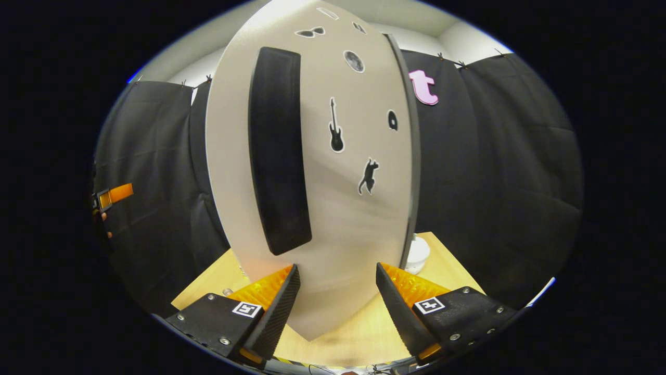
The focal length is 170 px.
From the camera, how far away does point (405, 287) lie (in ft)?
0.279

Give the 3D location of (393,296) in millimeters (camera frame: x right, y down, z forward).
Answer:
(38, 76, 83)

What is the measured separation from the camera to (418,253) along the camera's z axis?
8.62 inches

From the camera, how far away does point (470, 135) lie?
0.320 metres

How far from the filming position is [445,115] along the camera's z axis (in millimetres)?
323

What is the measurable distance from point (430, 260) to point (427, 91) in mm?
459

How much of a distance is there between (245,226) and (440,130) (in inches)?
17.85

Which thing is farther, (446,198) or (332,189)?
(446,198)

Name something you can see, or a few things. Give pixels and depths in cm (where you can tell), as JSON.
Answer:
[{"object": "cat", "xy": [369, 175]}, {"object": "cabinet door", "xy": [338, 209], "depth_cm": 12.6}, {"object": "long black handle", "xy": [278, 150]}, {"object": "guitar", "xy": [336, 127]}, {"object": "white jar", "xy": [417, 254], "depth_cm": 21.8}]

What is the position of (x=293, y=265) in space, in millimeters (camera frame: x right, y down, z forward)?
(-31, 65, 116)

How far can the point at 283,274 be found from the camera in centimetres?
11.0

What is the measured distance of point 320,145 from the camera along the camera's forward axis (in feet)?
0.355

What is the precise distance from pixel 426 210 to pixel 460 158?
189 millimetres

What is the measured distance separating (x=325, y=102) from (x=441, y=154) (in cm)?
37.5

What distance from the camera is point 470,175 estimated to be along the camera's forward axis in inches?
13.61

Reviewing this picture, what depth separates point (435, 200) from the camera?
38.0cm

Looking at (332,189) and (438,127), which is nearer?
(332,189)

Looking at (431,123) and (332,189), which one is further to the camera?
(431,123)
